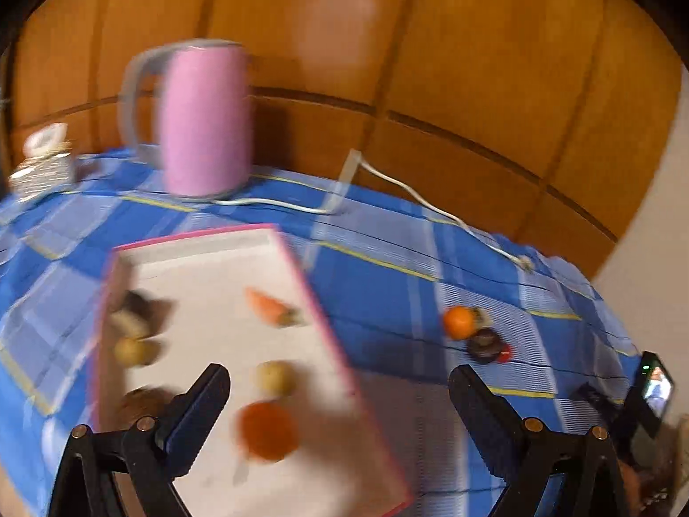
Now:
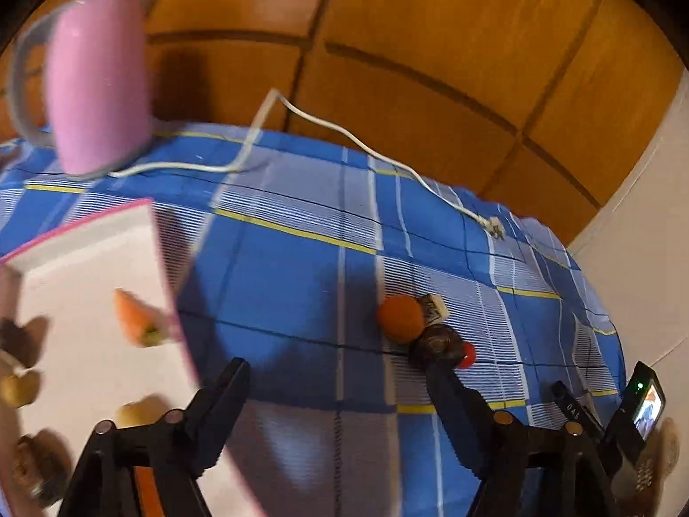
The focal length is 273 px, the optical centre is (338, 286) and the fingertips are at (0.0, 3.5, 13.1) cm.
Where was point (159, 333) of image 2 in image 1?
[291, 320]
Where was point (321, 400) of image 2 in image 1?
[404, 373]
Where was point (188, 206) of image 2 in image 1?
[293, 235]
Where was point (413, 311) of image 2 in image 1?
[466, 317]
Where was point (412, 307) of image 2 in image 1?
[465, 314]
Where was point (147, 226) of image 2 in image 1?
[272, 245]
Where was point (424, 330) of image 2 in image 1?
[474, 331]
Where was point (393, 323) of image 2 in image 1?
[453, 324]
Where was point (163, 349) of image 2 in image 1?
[293, 330]
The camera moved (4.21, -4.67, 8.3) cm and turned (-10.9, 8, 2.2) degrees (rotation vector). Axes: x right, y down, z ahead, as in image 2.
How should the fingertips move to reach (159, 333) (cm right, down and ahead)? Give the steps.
Same point in image 1: (291, 320)
Lens distortion: too large to triangulate
Depth ≈ 15.1 cm
Right of the camera ≈ -11.9 cm
Down from the camera ≈ 3.1 cm
Offset = (right, down, depth) − fingertips = (-11.9, 3.1, 15.1) − (0.0, 3.5, 13.1) = (-11.9, -0.4, 2.0) cm
Between the fingers? no
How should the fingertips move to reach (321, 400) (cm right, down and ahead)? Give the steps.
Same point in image 1: (404, 373)
Lens distortion: small
Without the rotation = (404, 373) rotated by (10.9, -8, -2.2) degrees = (365, 315)
Parallax in y = 315 − 400 = -85 px
Pixels from centre = 315 − 286 = 29 px
Depth = (focal length × move down − pixels from centre × move ahead) ÷ parallax = (273 × (-4.67) − 29 × 8.3) ÷ (-85) = (-1274.91 − 240.7) ÷ (-85) = -1515.61 ÷ (-85) = 17.8 cm
Right of the camera ≈ -1.2 cm
Down from the camera ≈ 7.9 cm
Offset = (right, down, depth) − fingertips = (-1.2, 7.9, 17.8) − (0.0, 3.5, 13.1) = (-1.2, 4.4, 4.7) cm
Between the fingers? no
